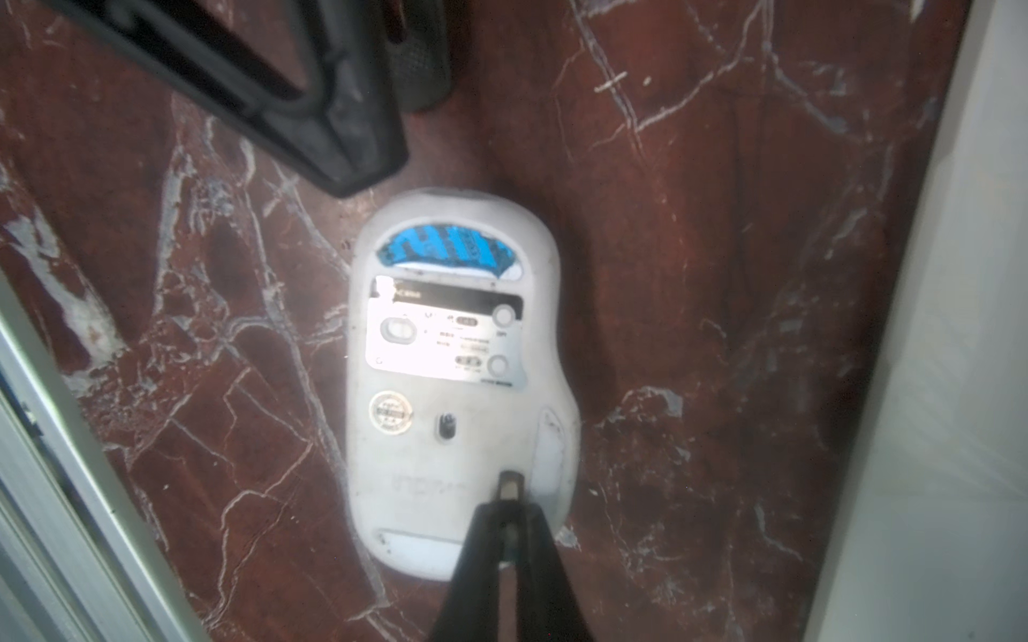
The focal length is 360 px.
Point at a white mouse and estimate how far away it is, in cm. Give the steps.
Location: (451, 389)
Edge pixels: (347, 383), (569, 387)
Size in pixels = sqrt((569 - 347)^2 + (387 - 383)^2) = 222 px
True size: about 5.8 cm
Distance from the camera = focal length * true size / size in pixels = 360 * 5.8 / 222 = 9.4 cm
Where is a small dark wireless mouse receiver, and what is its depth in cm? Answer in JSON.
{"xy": [511, 484], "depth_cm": 9.4}
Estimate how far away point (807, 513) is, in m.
0.131
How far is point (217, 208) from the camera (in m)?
0.119
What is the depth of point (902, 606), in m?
0.126
